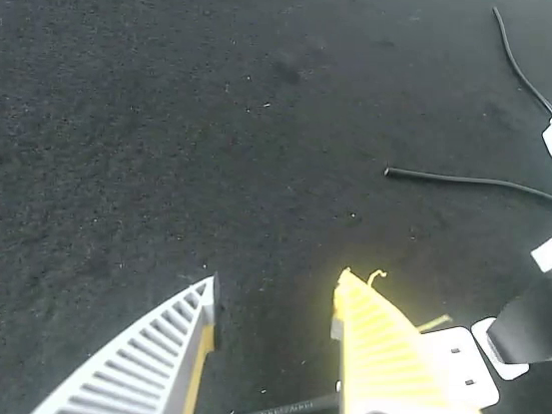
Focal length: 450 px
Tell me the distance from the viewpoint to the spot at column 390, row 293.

Roughly 20.8 centimeters from the viewpoint.

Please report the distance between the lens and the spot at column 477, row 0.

I'd estimate 37.1 centimeters.

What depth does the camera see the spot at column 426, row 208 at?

It's 24.0 centimeters away.

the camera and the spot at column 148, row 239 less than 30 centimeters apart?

Yes.

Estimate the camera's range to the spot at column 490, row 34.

Around 34.5 centimeters.

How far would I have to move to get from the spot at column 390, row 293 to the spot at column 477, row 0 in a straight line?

28.4 centimeters

